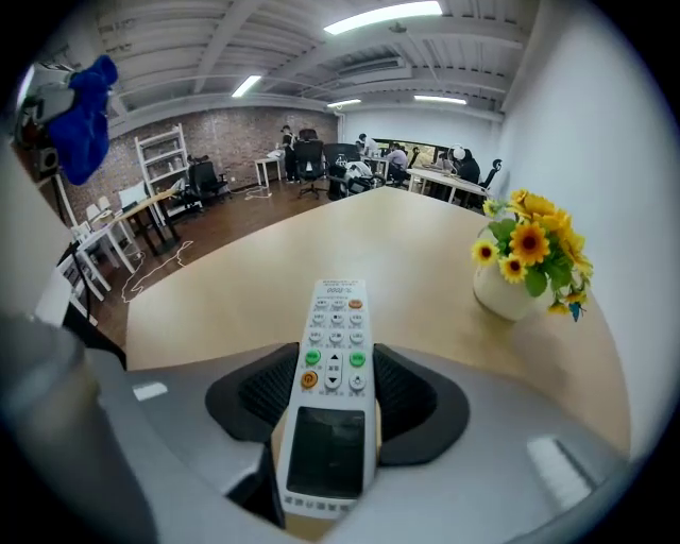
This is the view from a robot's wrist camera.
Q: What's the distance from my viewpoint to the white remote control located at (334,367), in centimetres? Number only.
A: 9.1
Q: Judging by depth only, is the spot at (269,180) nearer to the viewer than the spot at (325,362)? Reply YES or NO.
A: NO.
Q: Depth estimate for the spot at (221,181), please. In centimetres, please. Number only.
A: 286.2
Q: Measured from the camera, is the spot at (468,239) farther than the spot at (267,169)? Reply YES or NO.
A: NO.
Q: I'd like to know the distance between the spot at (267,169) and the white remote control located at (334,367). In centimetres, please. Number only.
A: 531.4
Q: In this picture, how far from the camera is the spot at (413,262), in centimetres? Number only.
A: 26.7
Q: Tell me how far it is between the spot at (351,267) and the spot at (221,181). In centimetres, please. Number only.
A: 422.7
